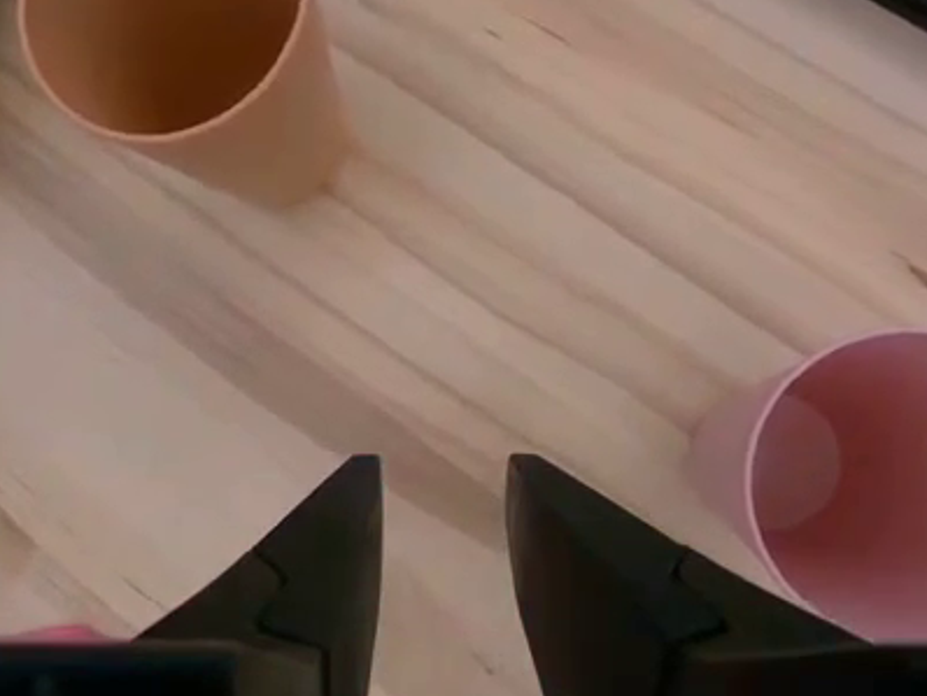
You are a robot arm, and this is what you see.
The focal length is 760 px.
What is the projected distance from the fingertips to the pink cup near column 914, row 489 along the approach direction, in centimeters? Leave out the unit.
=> 11.8
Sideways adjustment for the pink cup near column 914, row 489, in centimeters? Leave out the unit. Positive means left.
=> -16.1
